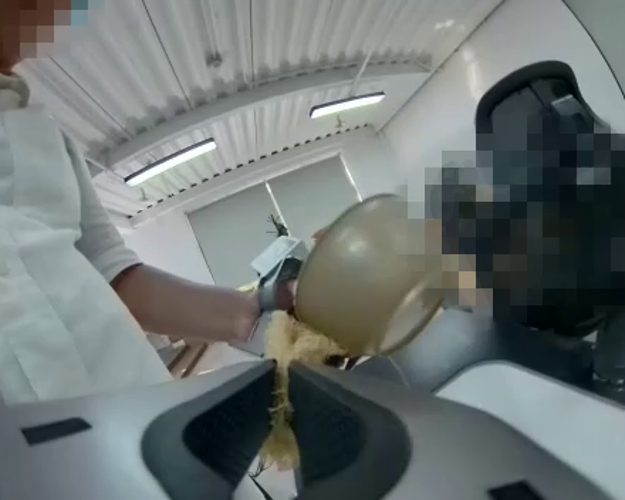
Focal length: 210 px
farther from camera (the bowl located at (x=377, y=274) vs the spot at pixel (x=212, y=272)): the spot at pixel (x=212, y=272)
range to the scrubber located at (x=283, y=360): 0.1 m
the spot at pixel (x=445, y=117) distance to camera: 2.9 m
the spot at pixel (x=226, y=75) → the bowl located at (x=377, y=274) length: 2.5 m
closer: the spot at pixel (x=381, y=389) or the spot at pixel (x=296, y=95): the spot at pixel (x=381, y=389)
